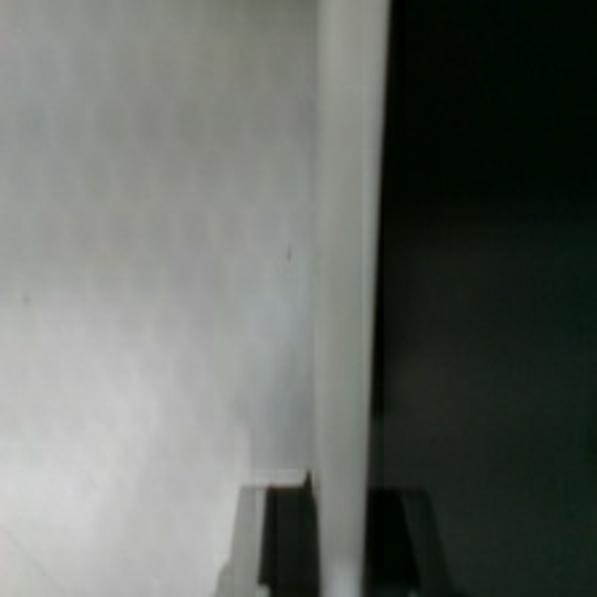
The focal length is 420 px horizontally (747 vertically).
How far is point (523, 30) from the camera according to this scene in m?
0.081

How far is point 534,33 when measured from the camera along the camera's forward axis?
81 millimetres
